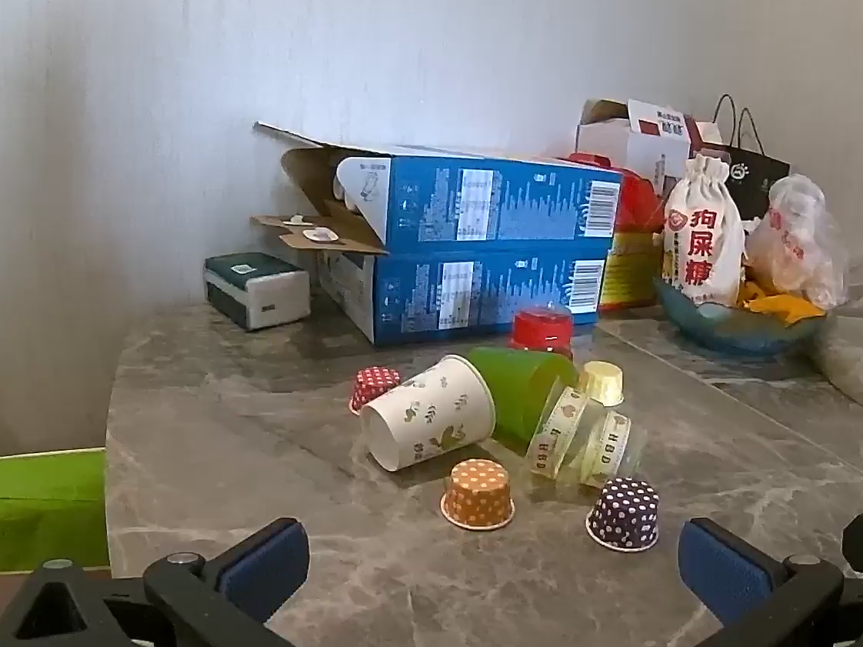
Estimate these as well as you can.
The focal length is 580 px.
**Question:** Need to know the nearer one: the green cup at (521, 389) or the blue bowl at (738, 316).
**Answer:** The green cup, by the look of it.

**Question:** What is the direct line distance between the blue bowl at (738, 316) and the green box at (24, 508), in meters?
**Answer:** Looks like 0.757 m.

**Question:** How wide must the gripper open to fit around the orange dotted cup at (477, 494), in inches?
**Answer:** About 1.8 in, judging by the image.

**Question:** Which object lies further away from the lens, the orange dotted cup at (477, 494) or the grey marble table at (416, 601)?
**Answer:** The orange dotted cup is farther.

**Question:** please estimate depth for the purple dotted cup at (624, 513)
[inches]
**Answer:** It's roughly 14.0 in from the lens.

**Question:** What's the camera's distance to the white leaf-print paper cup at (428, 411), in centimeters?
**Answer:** Approximately 40.6 cm.

